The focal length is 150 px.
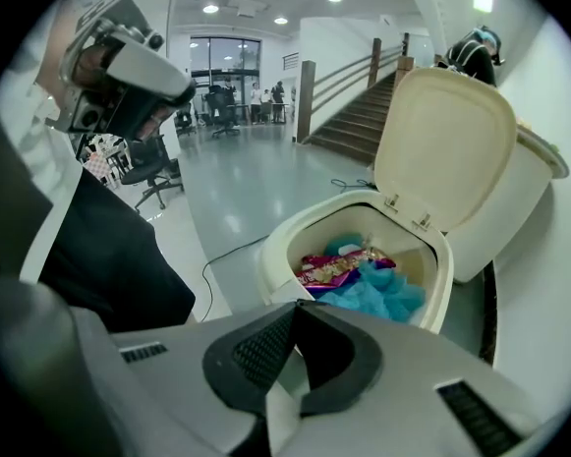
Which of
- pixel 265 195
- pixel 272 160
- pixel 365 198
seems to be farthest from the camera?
pixel 272 160

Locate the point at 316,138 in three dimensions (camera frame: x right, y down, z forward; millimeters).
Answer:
(517, -1538, 2241)

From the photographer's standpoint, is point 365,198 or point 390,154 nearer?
point 390,154

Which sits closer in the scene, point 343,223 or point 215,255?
point 343,223

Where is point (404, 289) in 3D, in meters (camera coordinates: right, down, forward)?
(0.194, 0.101, 0.190)

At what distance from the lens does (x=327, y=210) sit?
25.4 cm

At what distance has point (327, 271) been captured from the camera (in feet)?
0.83

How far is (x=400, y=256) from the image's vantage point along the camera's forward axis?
26.5 cm

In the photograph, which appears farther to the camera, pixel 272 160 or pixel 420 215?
pixel 272 160

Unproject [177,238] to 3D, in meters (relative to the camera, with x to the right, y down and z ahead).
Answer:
(-0.961, 0.087, 1.166)

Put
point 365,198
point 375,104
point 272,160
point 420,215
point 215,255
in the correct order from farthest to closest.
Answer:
point 375,104
point 272,160
point 215,255
point 365,198
point 420,215

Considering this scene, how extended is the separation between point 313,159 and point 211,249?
157.9 cm

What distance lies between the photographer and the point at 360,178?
4.473 ft

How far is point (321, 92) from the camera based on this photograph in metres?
1.97

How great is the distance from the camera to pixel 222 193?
1.11 meters

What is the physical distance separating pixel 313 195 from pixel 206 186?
91.9 centimetres

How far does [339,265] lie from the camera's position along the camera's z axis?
0.26 m

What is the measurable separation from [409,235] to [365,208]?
0.346 ft

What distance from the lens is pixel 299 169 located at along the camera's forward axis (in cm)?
147.0

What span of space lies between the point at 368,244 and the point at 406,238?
0.281ft

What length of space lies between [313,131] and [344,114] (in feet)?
2.40

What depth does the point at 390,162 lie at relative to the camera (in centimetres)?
21.1

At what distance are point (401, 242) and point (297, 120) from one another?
268.1 cm
